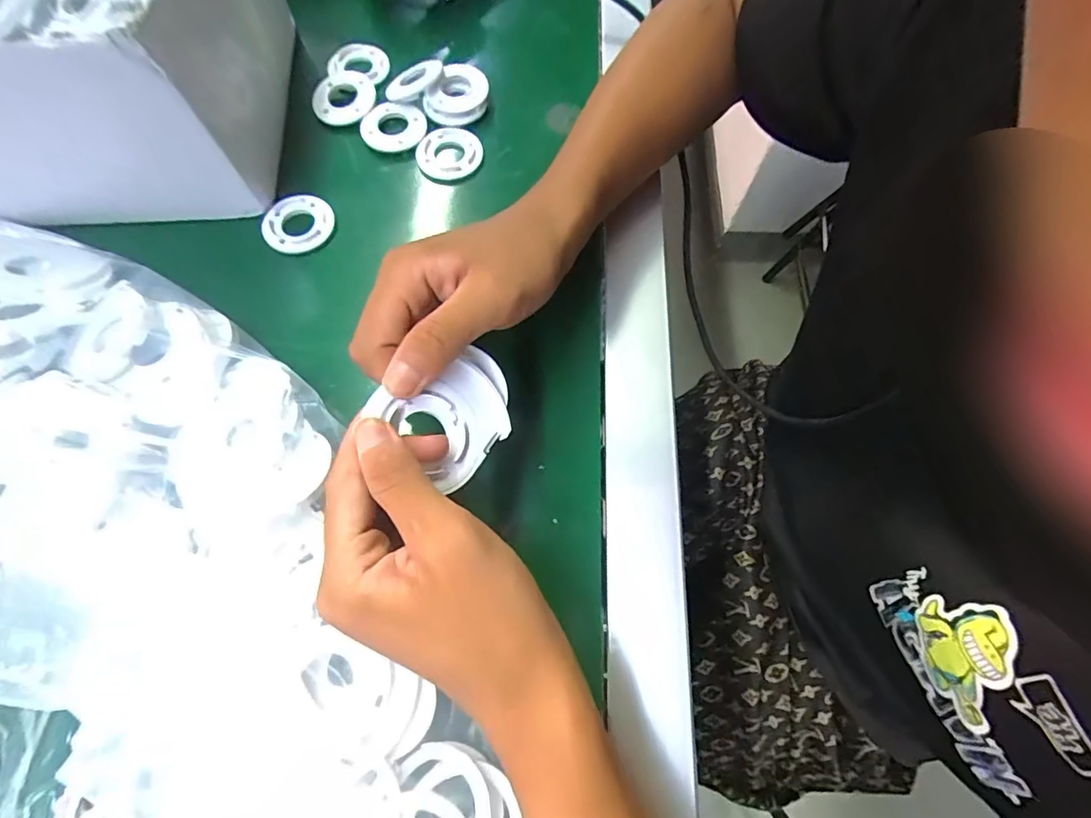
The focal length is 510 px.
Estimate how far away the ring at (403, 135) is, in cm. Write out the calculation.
Edges: (359, 127), (427, 127)
Real size ~ 4.6 cm
Apparent size = 427 - 359 = 68 px
Depth = focal length * real size / apparent size = 510 * 4.6 / 68 = 34.5 cm
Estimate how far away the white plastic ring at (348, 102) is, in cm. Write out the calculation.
Edges: (312, 99), (376, 99)
Real size ~ 4.3 cm
Apparent size = 376 - 312 = 64 px
Depth = focal length * real size / apparent size = 510 * 4.3 / 64 = 34.3 cm
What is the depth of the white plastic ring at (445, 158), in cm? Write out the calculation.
Edges: (414, 155), (483, 155)
Real size ~ 4.6 cm
Apparent size = 483 - 414 = 69 px
Depth = focal length * real size / apparent size = 510 * 4.6 / 69 = 34.0 cm
